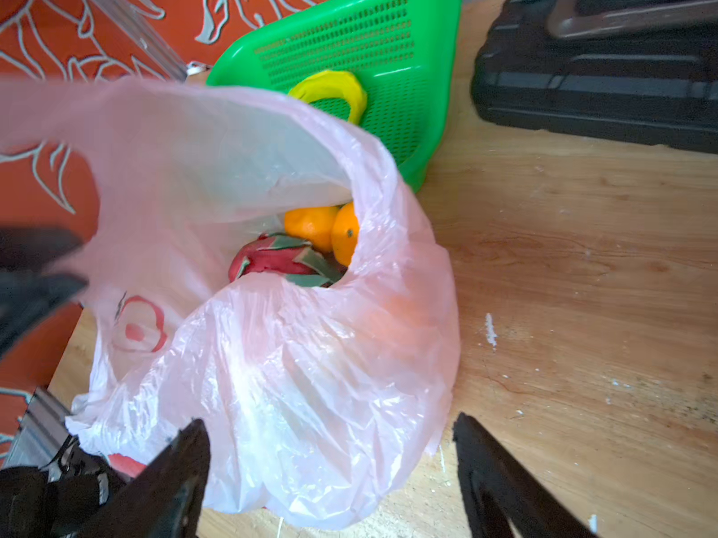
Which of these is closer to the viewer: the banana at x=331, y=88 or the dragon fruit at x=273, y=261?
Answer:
The dragon fruit sits closer.
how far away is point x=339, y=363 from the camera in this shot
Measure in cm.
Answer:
Depth: 16.7 cm.
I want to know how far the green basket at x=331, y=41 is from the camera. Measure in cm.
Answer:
It's 41.3 cm away.
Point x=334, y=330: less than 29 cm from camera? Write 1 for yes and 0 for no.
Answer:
1
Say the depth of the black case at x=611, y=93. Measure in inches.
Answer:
It's roughly 10.2 in from the lens.
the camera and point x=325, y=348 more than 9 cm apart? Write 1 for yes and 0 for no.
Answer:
1
